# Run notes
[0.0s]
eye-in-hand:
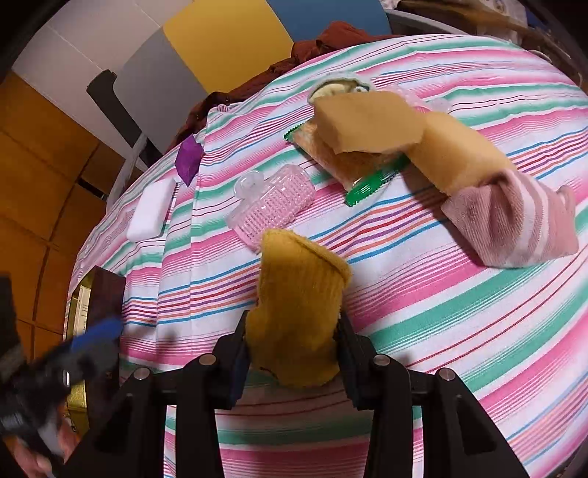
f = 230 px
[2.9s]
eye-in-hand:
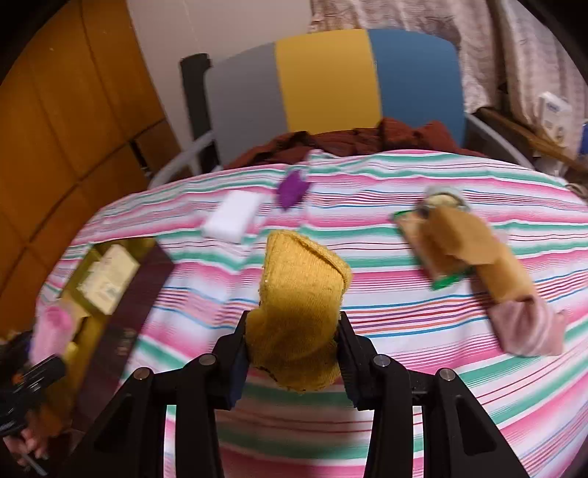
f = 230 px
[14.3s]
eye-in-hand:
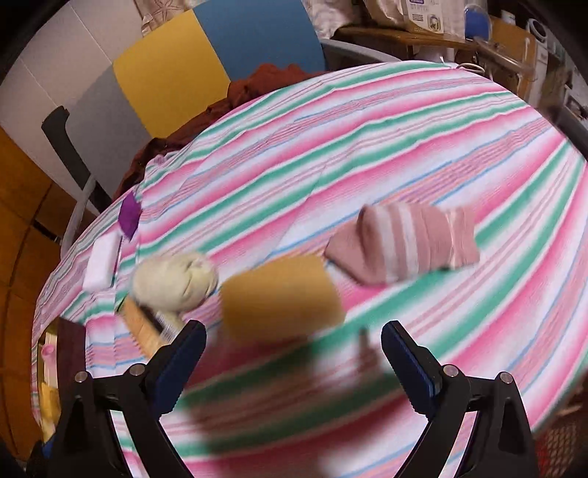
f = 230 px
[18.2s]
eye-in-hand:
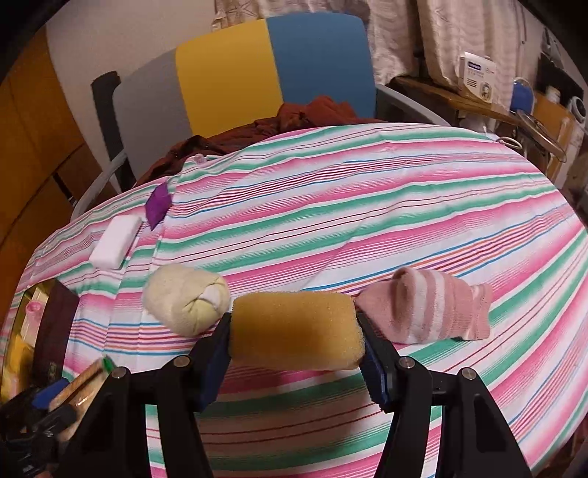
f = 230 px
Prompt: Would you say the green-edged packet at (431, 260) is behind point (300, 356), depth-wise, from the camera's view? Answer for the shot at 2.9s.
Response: yes

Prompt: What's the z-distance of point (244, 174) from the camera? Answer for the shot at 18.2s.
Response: Roughly 0.309 meters.

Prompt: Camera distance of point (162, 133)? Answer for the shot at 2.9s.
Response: Its depth is about 1.101 meters.

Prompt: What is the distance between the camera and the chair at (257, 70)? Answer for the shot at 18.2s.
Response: Around 0.600 meters.

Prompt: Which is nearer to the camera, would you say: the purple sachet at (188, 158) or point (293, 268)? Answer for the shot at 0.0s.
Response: Point (293, 268) is closer.

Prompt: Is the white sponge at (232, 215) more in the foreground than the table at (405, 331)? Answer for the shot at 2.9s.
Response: no

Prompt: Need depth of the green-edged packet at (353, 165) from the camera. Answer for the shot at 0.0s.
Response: 0.143 meters or so.

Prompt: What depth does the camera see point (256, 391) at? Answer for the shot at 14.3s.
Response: About 0.136 meters.

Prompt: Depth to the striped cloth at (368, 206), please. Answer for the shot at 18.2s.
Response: The camera is 0.238 meters from the striped cloth at (368, 206).

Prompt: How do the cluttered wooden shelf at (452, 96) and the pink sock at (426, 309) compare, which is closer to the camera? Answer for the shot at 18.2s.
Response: It's the pink sock.

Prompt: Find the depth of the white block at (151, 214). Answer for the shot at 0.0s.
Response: Close to 0.249 meters.

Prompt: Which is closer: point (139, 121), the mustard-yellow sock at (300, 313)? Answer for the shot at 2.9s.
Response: I'd say the mustard-yellow sock at (300, 313).

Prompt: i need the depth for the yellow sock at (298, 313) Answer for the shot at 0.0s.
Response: Close to 0.091 meters.

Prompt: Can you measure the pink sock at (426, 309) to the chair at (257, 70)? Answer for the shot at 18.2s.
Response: ~0.875 meters

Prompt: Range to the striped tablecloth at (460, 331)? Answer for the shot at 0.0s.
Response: About 0.094 meters.

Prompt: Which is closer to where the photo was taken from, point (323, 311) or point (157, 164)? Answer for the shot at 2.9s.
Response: It's point (323, 311).

